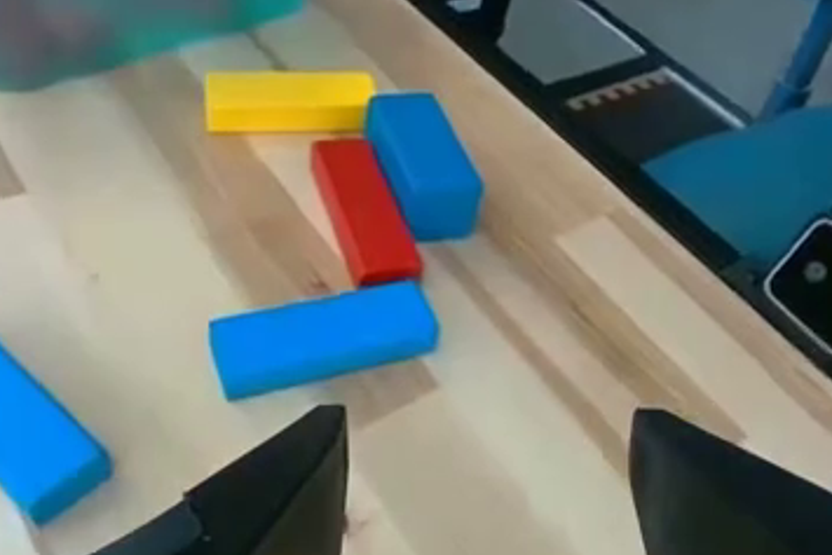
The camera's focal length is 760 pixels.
**Question:** Check whether the width of the red block at pixel <376, 242> is under 6.2 centimeters.
**Answer:** Yes.

**Question:** How far back from the lens is the blue block at pixel <36, 453>?
**Answer:** Close to 20.9 centimeters.

**Question:** I'd like the distance from the camera to the red block at pixel <376, 242>.
**Answer:** Maybe 28.3 centimeters.

